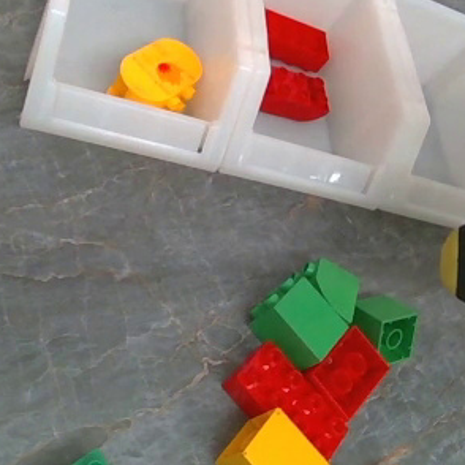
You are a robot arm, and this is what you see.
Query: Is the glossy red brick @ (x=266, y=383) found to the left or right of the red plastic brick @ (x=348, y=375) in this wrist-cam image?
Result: left
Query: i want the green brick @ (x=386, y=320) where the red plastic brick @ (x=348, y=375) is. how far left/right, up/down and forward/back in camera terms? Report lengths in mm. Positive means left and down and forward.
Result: 26, 27, -16
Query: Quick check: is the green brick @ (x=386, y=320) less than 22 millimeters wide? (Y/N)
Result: N
